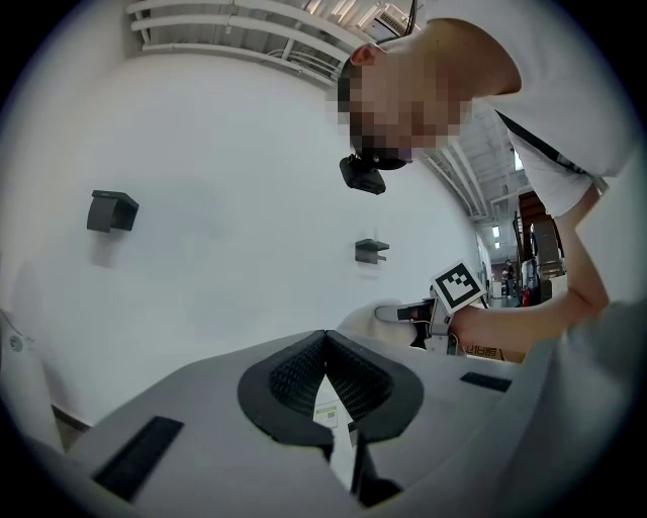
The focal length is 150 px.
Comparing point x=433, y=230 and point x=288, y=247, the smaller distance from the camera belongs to point x=288, y=247.
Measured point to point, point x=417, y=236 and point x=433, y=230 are 0.48 meters apart.
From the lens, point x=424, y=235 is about 1.31 meters away.
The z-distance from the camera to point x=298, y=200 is 0.70 meters.
